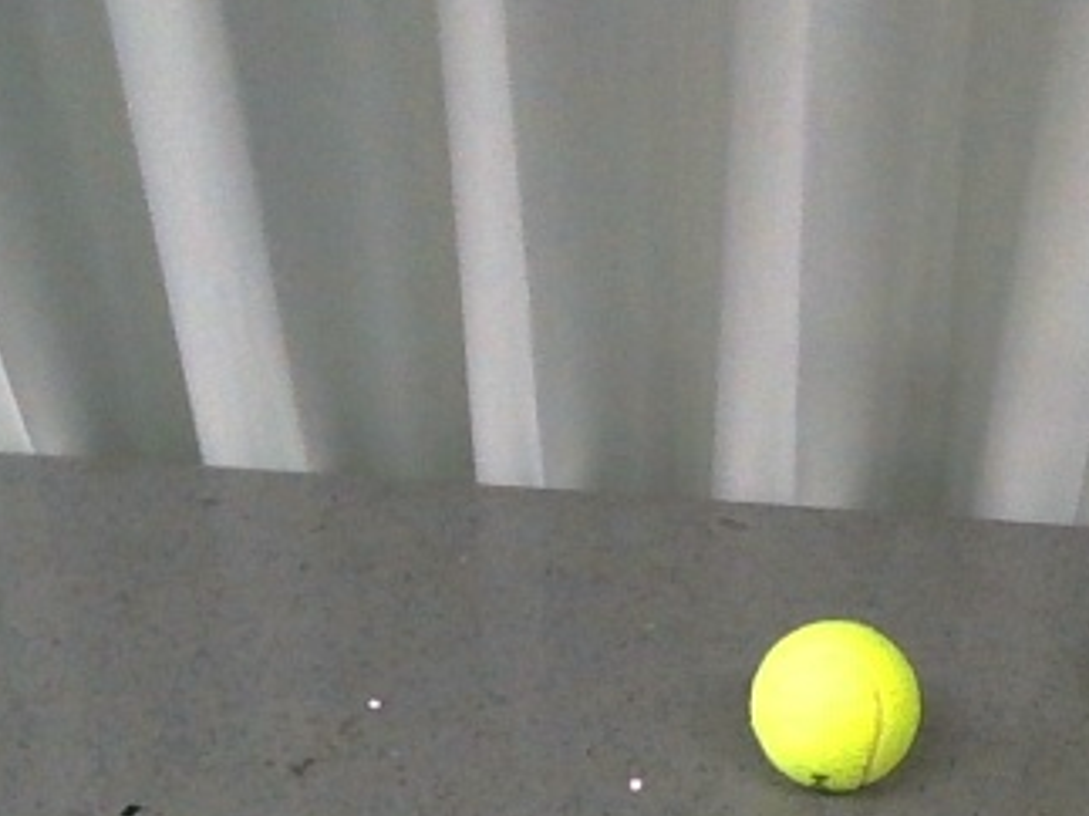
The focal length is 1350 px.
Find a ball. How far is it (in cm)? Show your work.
Position in the image: (837, 699)
Endpoints: (750, 706), (918, 706)
Size in the image = 918 - 750 = 168 px
Real size ≈ 6.5 cm
Distance = focal length · real size / size in the image = 1350 · 6.5 / 168 = 52.2 cm
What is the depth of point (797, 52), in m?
0.621
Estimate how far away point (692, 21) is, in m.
0.628
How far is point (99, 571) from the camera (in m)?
0.655
